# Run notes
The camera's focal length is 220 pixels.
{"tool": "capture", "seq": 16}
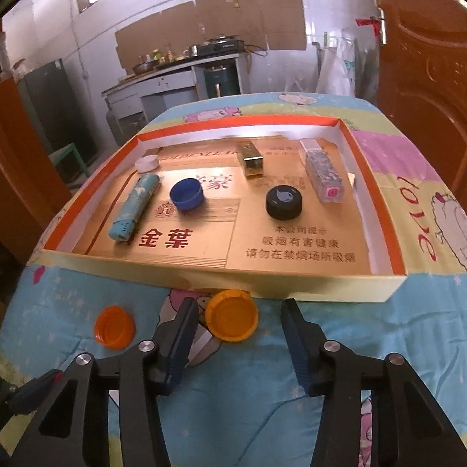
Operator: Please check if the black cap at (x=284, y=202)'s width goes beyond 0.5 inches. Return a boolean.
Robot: True
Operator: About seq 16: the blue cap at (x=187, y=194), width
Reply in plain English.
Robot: The estimated width of the blue cap at (x=187, y=194) is 1.2 inches.
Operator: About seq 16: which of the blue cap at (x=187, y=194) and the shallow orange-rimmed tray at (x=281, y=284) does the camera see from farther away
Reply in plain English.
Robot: When the blue cap at (x=187, y=194) and the shallow orange-rimmed tray at (x=281, y=284) are compared by camera distance, the farther is the blue cap.
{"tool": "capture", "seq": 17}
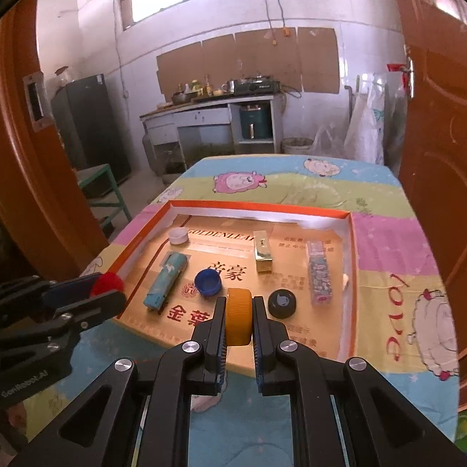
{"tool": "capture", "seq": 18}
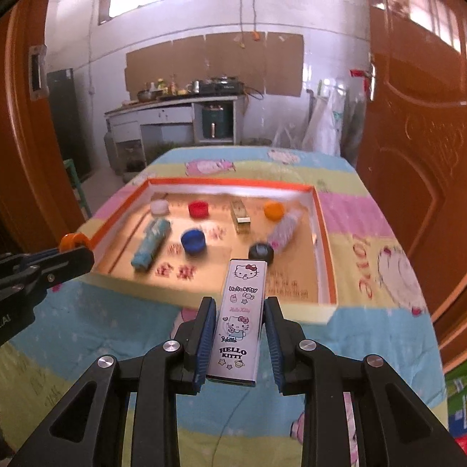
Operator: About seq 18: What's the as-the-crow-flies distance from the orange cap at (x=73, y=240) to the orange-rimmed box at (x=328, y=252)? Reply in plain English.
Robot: The estimated distance from the orange-rimmed box at (x=328, y=252) to the orange cap at (x=73, y=240) is 9.3 inches.
